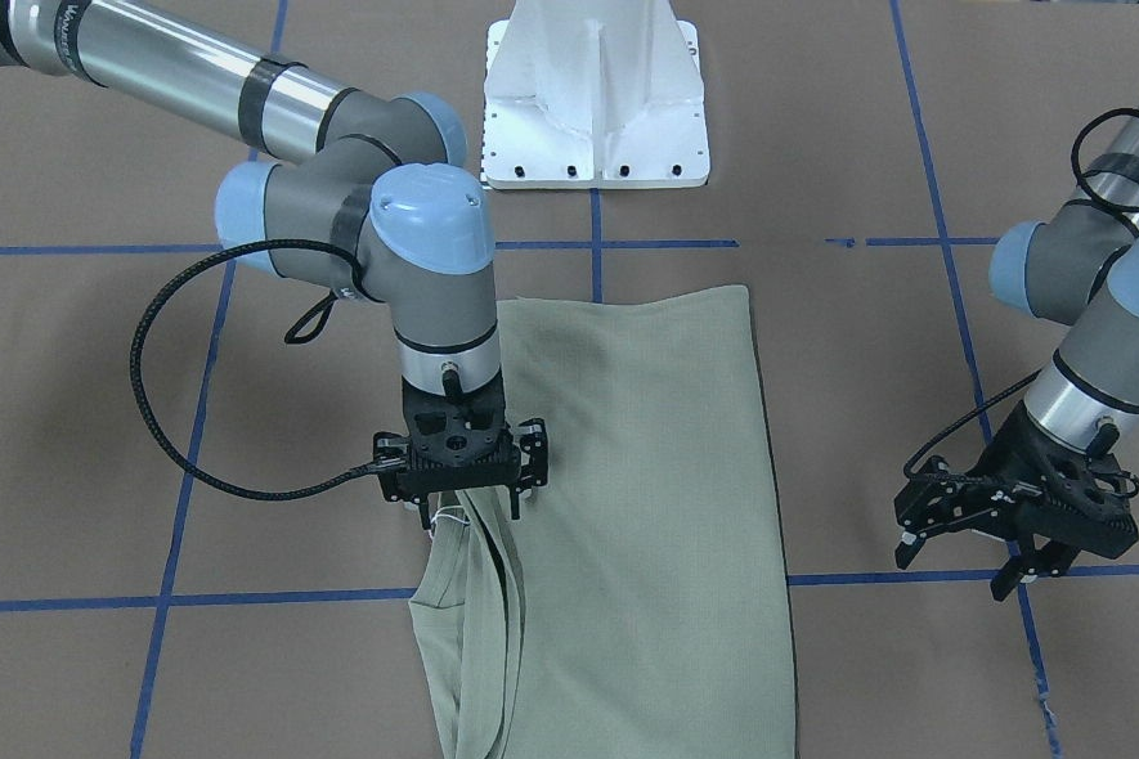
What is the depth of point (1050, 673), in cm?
81.7
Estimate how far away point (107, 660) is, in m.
0.785
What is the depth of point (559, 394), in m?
0.907
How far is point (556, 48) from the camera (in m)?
0.946
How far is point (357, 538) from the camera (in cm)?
84.3
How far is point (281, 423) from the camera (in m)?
0.886
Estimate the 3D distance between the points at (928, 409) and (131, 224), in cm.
89.0
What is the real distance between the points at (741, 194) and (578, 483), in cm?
41.3
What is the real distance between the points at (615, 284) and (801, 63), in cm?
41.8
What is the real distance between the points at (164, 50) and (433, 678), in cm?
55.4
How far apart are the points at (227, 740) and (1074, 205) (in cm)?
84.7
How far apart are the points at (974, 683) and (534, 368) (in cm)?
52.4
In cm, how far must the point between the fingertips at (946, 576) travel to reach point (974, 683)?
12.1
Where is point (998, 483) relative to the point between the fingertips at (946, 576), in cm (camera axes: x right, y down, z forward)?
0.9, -8.2, -9.2
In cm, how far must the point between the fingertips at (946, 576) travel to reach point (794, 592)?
14.2
